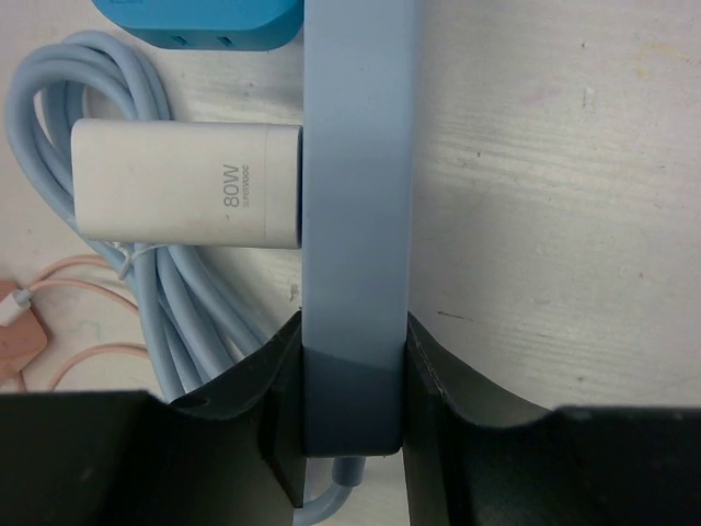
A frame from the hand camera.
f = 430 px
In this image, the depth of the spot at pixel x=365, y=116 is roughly 101 mm.
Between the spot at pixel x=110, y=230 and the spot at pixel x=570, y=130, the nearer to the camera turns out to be the spot at pixel x=110, y=230.
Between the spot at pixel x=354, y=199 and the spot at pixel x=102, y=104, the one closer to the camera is the spot at pixel x=354, y=199.
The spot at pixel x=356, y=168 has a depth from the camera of 103 mm.
